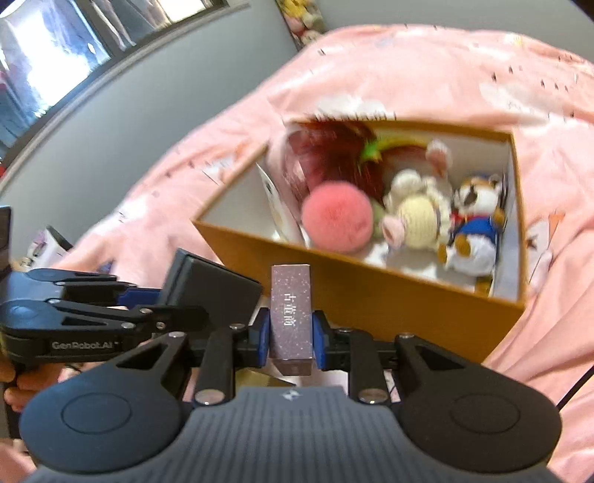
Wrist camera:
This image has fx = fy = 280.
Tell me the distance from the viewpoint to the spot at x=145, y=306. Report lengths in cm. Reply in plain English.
The camera is 15.3 cm from the spot at x=145, y=306.
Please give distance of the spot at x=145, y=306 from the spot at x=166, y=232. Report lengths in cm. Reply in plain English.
roughly 21.1 cm
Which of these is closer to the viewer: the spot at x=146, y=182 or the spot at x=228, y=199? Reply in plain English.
Should be the spot at x=228, y=199.
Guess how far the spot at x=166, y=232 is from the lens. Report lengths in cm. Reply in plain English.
34.0 cm or so.
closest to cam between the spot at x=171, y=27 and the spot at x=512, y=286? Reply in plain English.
The spot at x=512, y=286 is closest.
